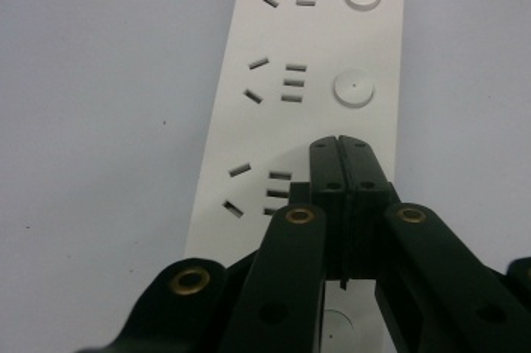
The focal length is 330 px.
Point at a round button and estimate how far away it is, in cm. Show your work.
Location: (352, 81)
Edge pixels: (334, 88), (373, 88)
Span in the image = 373 - 334 = 39 px
Actual span: about 1.4 cm
Distance from the camera = focal length * actual span / span in the image = 330 * 1.4 / 39 = 11.8 cm
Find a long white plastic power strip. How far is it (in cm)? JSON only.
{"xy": [309, 87], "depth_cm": 11.9}
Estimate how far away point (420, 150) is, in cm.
14.8
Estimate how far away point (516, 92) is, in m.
0.153
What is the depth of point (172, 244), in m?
0.138
